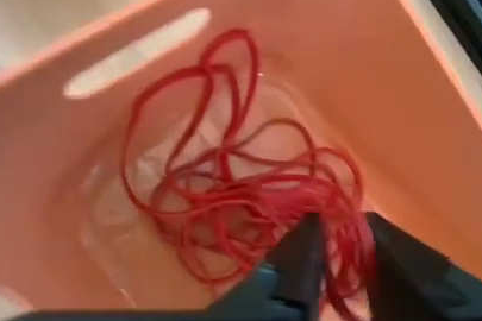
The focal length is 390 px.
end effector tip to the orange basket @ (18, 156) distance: 9.3 cm
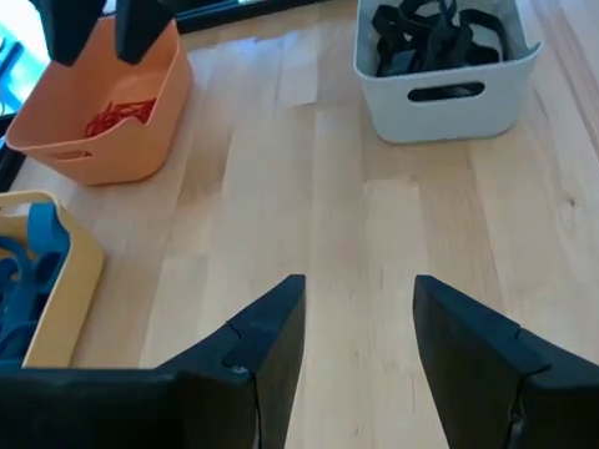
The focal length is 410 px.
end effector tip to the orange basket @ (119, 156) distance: 36.1 cm
